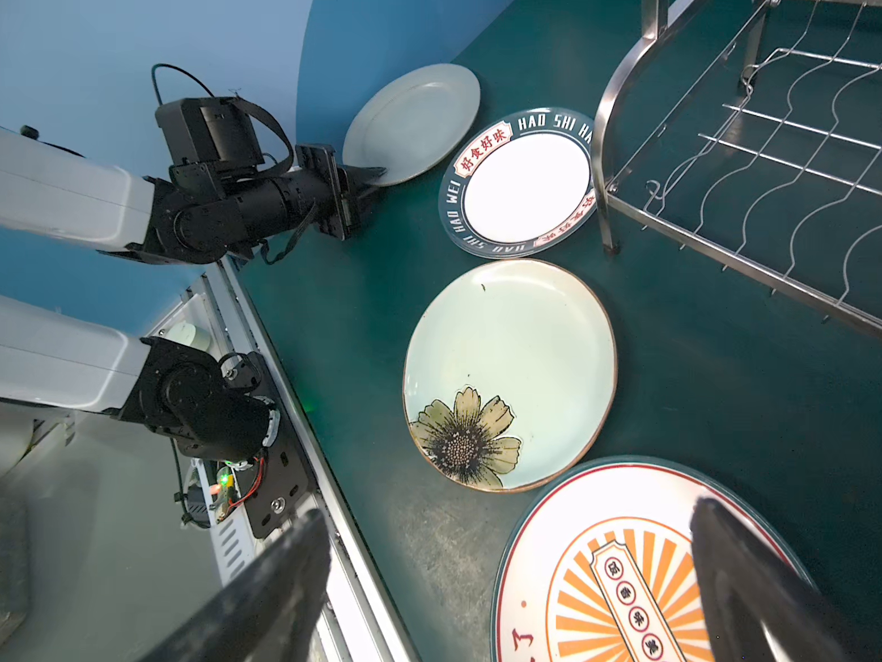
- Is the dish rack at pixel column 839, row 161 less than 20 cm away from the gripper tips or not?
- No
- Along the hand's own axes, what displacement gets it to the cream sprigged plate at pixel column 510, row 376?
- Right by 1.0 cm / down by 11.9 cm / forward by 23.1 cm
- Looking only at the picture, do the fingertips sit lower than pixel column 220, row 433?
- Yes
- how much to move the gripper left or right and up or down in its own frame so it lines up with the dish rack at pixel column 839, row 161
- Right by 29.1 cm / up by 5.0 cm
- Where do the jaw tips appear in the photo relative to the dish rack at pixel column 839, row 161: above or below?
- Below
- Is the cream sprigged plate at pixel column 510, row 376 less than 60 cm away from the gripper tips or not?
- Yes
